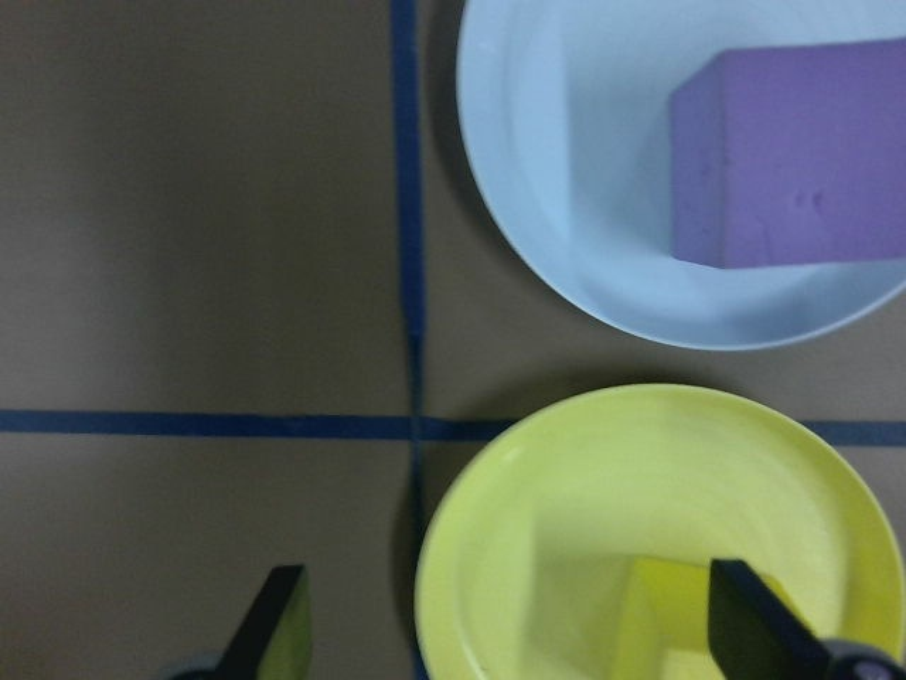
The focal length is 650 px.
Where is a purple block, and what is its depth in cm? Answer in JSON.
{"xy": [793, 155], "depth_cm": 18.5}
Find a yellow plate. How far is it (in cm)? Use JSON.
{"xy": [566, 480], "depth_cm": 26.5}
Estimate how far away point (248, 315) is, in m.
0.27
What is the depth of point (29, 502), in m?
0.29
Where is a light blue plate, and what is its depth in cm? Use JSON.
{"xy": [566, 184], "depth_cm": 24.9}
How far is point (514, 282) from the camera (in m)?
0.26
